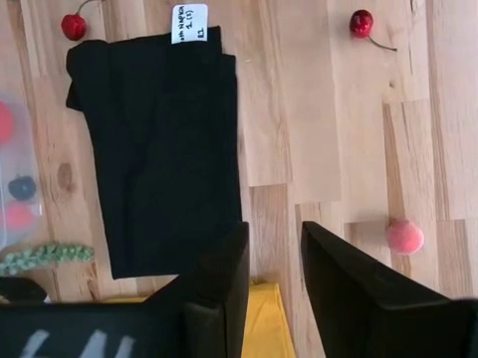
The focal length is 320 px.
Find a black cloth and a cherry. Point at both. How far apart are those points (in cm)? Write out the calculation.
Black cloth: pixel (154, 88), depth ≈ 31.5 cm
Cherry: pixel (362, 21), depth ≈ 28.4 cm
Difference in the image plane ≈ 19.9 cm
Depth difference = 31.5 − 28.4 = 3.1 cm
Total distance = √(difference in the image plane² + depth difference²) = √(19.9² + 3.1²) = 20.1 cm
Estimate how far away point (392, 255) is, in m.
0.32
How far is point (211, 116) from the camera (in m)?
0.32
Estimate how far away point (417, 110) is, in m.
0.30
